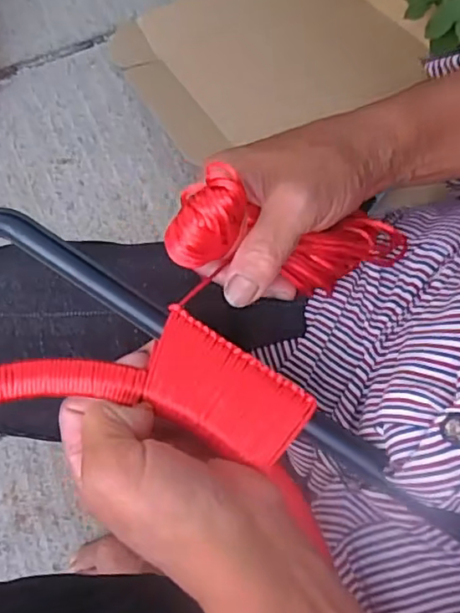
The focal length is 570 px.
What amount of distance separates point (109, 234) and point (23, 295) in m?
0.423

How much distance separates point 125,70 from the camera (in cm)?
83.9

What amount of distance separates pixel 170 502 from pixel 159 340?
0.090 metres

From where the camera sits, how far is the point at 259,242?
0.945 feet

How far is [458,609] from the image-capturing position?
28.4 centimetres

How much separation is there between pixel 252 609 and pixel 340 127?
0.238 m

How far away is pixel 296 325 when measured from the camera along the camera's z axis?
0.353 m

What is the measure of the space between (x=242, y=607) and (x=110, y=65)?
80.0 cm

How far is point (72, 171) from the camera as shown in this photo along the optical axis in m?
0.795

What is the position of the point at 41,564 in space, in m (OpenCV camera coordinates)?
(-0.230, 0.314, 0.659)

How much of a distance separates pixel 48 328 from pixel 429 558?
25.3 centimetres

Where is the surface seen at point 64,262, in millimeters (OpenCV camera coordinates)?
(-86, -23, 287)

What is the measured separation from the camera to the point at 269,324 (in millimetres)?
353

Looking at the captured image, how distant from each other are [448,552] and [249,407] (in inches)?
4.61

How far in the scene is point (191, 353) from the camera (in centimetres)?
29.0

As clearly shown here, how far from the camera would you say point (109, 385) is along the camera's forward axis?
28.0 cm

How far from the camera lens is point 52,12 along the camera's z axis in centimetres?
84.7

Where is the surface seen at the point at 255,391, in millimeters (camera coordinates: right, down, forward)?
(11, 43, 290)
